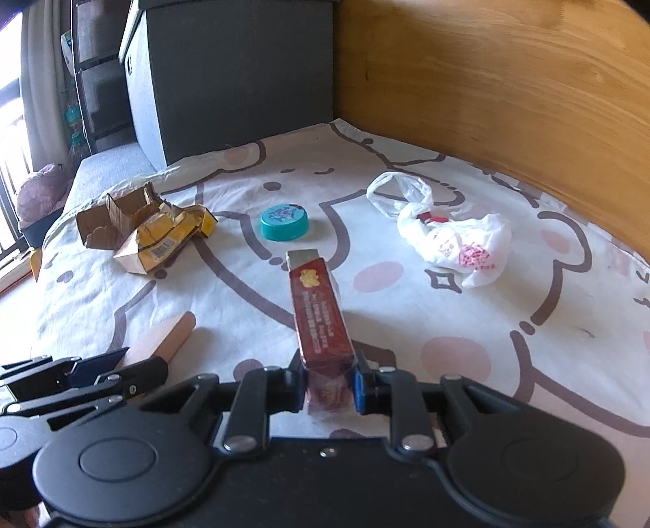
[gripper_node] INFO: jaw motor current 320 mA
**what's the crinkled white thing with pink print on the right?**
a plastic bag

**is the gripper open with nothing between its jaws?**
No, there's a long red package between the jaws.

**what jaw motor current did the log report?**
320 mA

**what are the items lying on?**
a bed with a printed sheet

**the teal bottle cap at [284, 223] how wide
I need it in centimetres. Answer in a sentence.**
Measured across, the teal bottle cap at [284, 223] comes to 4.8 cm.

